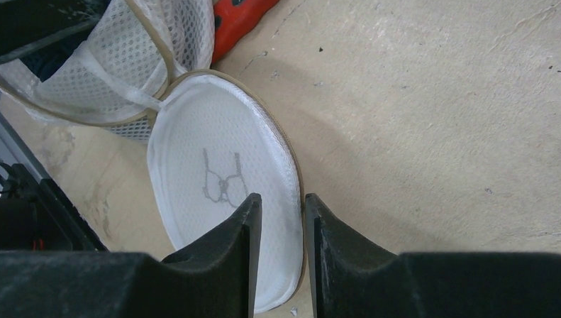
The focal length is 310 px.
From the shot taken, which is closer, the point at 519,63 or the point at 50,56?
the point at 519,63

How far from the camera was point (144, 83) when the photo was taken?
0.20 metres

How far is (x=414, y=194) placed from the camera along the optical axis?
172 millimetres

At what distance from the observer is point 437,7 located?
17.3 centimetres

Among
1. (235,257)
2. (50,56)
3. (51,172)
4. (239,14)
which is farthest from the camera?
(51,172)

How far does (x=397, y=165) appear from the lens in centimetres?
17.8

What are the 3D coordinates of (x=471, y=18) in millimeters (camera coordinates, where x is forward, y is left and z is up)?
(164, -103, 76)

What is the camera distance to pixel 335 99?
7.91 inches

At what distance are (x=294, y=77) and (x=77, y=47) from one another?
136 millimetres

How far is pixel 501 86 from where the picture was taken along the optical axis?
15.5 centimetres

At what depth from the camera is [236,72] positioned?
0.25 meters

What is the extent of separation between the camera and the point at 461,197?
15.9 cm

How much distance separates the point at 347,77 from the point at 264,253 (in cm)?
12.0

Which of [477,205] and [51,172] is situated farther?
[51,172]

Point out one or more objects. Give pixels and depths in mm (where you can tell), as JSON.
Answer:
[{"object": "red handle", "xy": [238, 16], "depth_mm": 231}, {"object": "sandy table", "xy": [440, 120], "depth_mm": 168}, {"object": "mesh bag", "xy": [121, 48]}]

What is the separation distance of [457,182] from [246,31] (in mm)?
181

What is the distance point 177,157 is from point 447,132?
173mm

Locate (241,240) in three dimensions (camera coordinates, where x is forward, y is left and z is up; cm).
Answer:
(9.0, 1.1, -2.4)
